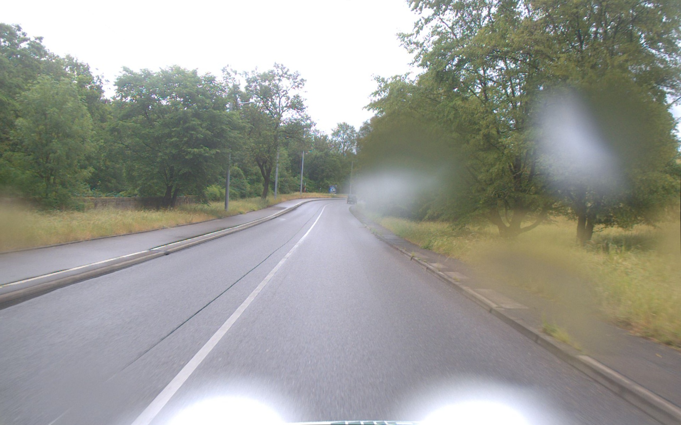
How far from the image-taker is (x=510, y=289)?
35.9ft

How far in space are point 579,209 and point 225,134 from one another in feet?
80.4

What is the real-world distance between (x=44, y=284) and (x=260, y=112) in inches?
2227

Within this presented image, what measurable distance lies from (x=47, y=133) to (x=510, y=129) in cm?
1939

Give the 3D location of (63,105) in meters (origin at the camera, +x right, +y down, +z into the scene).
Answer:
(-12.55, -4.39, 25.46)

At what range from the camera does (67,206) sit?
90.4 feet

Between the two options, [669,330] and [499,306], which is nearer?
[669,330]

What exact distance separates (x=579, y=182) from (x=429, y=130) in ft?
21.4

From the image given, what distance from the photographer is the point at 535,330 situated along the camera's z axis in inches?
282

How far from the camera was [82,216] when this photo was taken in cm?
2285

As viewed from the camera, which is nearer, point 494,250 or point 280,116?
point 494,250

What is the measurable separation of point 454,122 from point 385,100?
4.25 m

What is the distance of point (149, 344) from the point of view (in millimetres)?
6439

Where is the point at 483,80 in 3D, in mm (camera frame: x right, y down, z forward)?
(6317, -5611, 26277)

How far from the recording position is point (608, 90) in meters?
18.5

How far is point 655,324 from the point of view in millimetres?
7087

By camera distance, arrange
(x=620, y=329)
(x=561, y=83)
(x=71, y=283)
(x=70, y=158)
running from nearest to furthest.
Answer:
(x=620, y=329), (x=71, y=283), (x=561, y=83), (x=70, y=158)

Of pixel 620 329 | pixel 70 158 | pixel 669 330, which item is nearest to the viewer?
pixel 669 330

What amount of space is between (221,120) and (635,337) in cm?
3520

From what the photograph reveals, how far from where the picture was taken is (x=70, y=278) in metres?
10.9

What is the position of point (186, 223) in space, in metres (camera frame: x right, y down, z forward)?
(-8.60, 0.74, 30.76)

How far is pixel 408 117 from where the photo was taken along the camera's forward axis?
2495 cm

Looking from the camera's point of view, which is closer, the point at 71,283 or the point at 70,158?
the point at 71,283
